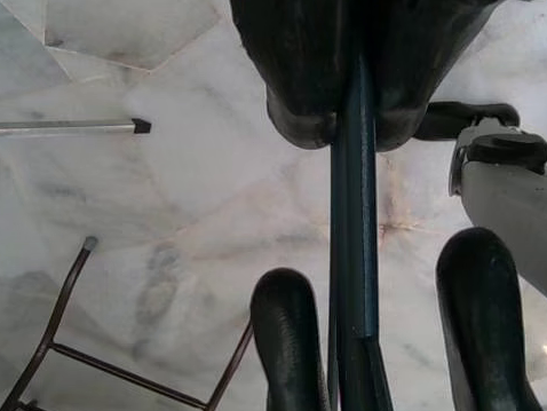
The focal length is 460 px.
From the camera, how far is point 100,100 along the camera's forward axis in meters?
0.864

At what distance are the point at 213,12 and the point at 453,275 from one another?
2.497 ft

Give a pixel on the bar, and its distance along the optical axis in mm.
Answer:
[354, 270], 85 mm

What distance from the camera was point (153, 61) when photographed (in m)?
0.813

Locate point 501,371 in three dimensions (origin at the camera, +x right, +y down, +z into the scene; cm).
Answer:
(4.7, 3.4, 9.0)

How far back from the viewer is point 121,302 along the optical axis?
1074 millimetres

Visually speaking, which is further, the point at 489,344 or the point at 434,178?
the point at 434,178

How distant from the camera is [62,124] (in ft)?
2.522

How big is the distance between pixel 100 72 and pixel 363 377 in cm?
86.9

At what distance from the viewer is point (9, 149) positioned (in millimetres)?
944

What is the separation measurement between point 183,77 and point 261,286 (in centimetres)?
77.5

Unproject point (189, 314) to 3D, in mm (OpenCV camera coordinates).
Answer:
(-189, 246, 1059)

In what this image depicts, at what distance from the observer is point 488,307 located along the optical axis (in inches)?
3.60

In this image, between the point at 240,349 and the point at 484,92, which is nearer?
the point at 484,92

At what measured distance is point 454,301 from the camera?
0.093 meters

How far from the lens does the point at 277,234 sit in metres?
0.927

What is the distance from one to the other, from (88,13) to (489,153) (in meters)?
0.715

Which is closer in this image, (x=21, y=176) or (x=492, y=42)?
(x=492, y=42)
